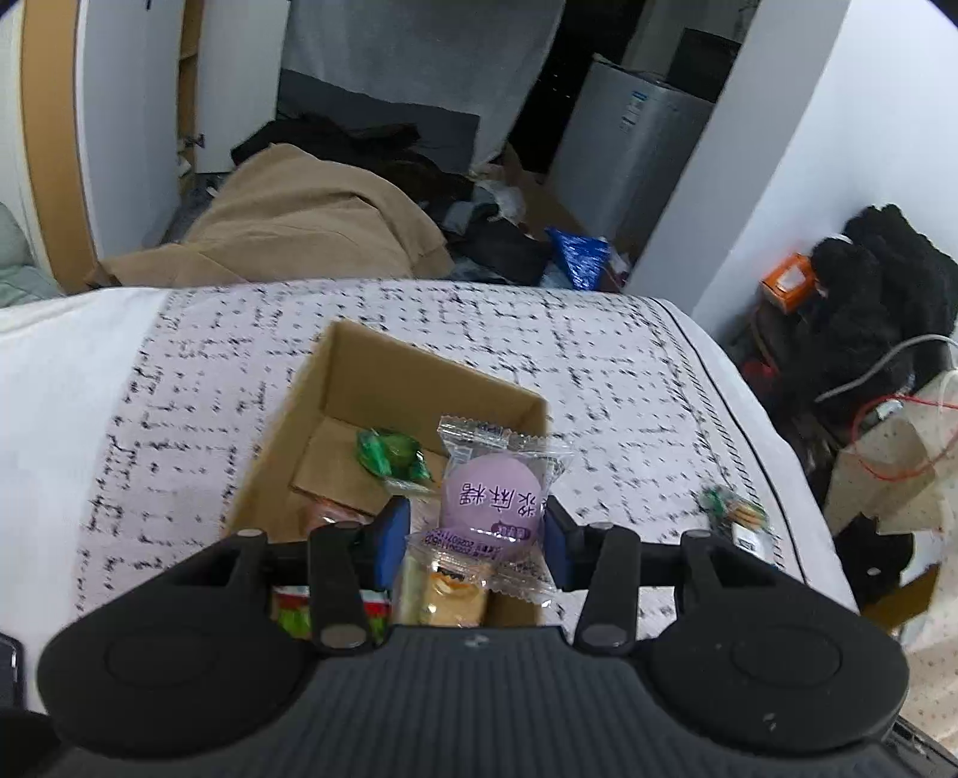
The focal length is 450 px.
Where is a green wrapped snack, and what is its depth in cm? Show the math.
Pixel: (390, 455)
Edge pixels: (356, 450), (424, 460)
Span in pixels = sqrt((424 - 356)**2 + (460 - 450)**2) = 69 px
Physical span ~ 4.7 cm
Distance = focal length * physical span / span in pixels = 450 * 4.7 / 69 = 30.7 cm
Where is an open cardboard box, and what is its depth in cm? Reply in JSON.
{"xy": [384, 371], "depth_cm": 29.2}
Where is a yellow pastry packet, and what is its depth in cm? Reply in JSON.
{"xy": [440, 590], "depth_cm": 22.2}
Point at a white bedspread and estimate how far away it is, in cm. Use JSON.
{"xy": [599, 371], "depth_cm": 46.7}
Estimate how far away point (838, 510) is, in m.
0.632
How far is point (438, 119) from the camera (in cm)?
155.4
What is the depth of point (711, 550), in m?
0.084
